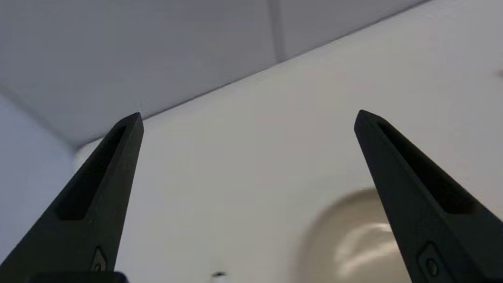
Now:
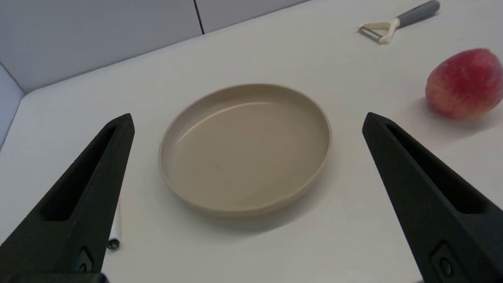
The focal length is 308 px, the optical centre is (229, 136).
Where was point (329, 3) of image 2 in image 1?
[449, 15]
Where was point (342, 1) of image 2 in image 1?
[467, 12]
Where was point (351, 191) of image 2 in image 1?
out of view
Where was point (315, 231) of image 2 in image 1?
out of view
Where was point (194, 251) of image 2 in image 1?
out of view
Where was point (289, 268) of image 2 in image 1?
out of view
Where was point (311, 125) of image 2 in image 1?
hidden
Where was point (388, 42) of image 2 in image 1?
out of view
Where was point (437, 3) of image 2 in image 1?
out of view
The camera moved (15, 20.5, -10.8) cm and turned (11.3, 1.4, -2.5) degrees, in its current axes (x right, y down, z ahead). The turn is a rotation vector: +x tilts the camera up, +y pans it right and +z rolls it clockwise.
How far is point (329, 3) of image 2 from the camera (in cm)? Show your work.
Same point in image 1: (449, 15)
Lens distortion: small
With the camera's turn undone = (449, 15) rotated by (-11.3, -1.4, 2.5) degrees = (430, 91)
Shift in x = 430 − 329 = 101 px
Pixels from centre = 430 − 229 = 201 px
Depth = (focal length × move right − pixels from centre × move ahead) ÷ shift = (308 × 15 − 201 × (-10.8)) ÷ 101 = (4620 − (-2170.8)) ÷ 101 = 6790.8 ÷ 101 = 67.2 cm
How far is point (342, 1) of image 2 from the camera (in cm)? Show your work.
Same point in image 1: (467, 12)
Lens distortion: small
With the camera's turn undone = (467, 12) rotated by (-11.3, -1.4, 2.5) degrees = (447, 89)
Shift in x = 447 − 342 = 105 px
Pixels from centre = 447 − 229 = 218 px
Depth = (focal length × move right − pixels from centre × move ahead) ÷ shift = (308 × 15 − 218 × (-10.8)) ÷ 105 = (4620 − (-2354.4)) ÷ 105 = 6974.4 ÷ 105 = 66.4 cm
